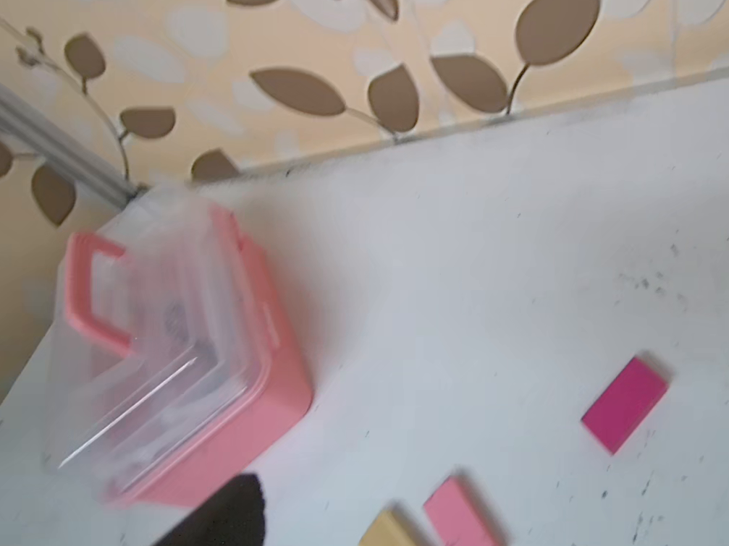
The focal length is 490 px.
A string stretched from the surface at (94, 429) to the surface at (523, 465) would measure 32.8 centimetres.
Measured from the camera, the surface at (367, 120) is 62.2 centimetres away.
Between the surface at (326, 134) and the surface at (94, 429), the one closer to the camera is the surface at (94, 429).
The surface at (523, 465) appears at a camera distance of 35.0 centimetres.
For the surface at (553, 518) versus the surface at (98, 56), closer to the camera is the surface at (553, 518).
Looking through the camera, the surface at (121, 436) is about 44.8 centimetres away.
